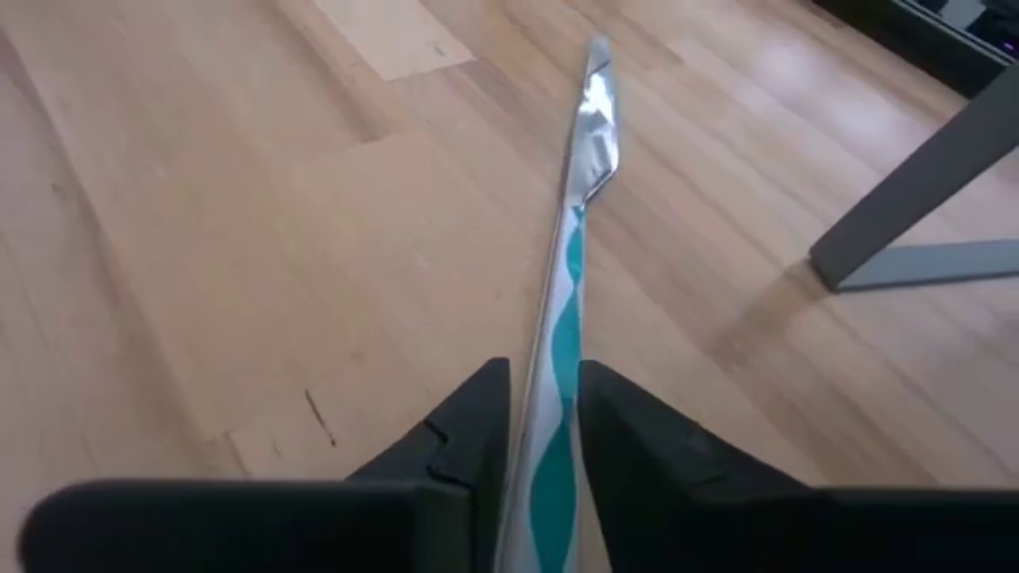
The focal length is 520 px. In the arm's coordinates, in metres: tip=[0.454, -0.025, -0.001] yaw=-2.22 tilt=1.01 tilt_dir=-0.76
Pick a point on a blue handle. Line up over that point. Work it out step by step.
Blue handle: at (559, 311)
Going straight down, the gripper lands at: (549, 387)
Gap right in the image ≈ 0.004 m
Gap up in the image ≈ 0.022 m
Image right, in the arm's axes = (cos(yaw), sin(yaw)) = (cos(-2.22), sin(-2.22)) = (-0.605, -0.797)
Image up, in the arm's axes = (-sin(yaw), cos(yaw)) = (0.797, -0.605)
Move = gap right * image right + gap up * image up = 0.004 * (-0.605, -0.797) + 0.022 * (0.797, -0.605) = (0.015, -0.016) m
Goal = tip + move = (0.454, -0.025) + (0.015, -0.016) = (0.469, -0.041) m
Length of the move = sqrt(0.015^2 + (-0.016)^2) = 0.022 m
Lined up before moving (within 0.02 m)? 0.022 >= 0.02, so no
